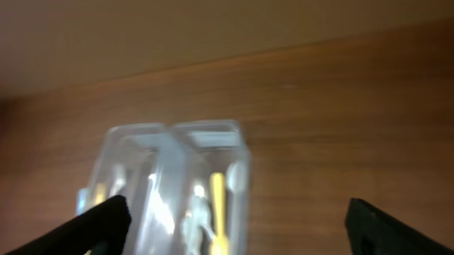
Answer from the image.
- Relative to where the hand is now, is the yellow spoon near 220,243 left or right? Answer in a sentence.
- To grasp the yellow spoon near 220,243, the jaws have to slide left.
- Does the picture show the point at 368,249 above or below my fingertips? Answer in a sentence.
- In the picture, the point at 368,249 is below the fingertips.
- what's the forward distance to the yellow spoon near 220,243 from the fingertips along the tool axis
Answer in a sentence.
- The approach-axis offset between the TCP and the yellow spoon near 220,243 is 7.8 in.
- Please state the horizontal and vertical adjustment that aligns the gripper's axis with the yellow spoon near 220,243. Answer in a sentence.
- In the gripper's frame, pointing the fingers straight at the yellow spoon near 220,243 calls for a shift of 1.1 in to the left and 10.7 in down.
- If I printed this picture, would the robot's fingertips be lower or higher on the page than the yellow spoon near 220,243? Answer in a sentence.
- The robot's fingertips are higher in the picture.
